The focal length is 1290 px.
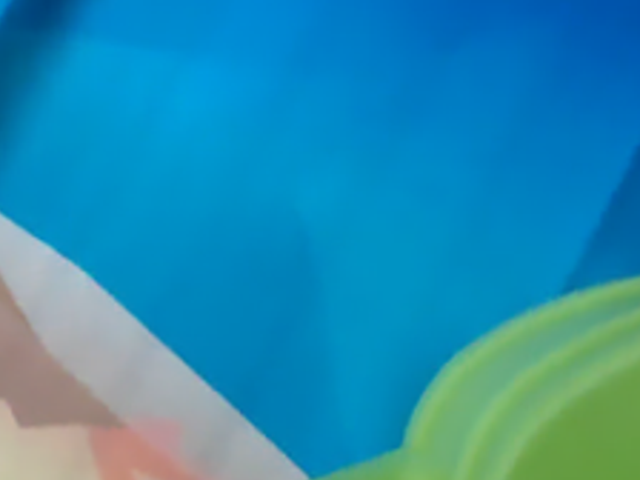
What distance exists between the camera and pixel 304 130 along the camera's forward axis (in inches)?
18.29

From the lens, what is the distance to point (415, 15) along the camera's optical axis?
1.537 feet

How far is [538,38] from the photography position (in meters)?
0.469

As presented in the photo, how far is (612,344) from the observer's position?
32.9 cm

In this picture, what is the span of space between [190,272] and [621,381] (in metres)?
0.186

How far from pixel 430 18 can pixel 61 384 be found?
7.31 inches

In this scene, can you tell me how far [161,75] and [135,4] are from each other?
0.027 metres

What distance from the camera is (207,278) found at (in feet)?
1.508

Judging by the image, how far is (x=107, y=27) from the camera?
1.521ft

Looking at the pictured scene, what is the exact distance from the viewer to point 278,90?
465mm

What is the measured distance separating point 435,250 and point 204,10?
120mm

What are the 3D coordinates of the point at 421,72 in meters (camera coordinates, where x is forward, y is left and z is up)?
(0.467, -0.036, 0.060)

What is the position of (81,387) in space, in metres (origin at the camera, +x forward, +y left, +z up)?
(0.455, 0.085, -0.053)

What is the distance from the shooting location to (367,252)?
1.517 ft

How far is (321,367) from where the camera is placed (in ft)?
1.506

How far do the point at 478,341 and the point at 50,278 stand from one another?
153 mm

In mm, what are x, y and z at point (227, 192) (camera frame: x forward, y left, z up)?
(462, 33, 17)

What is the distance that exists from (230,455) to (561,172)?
0.155m
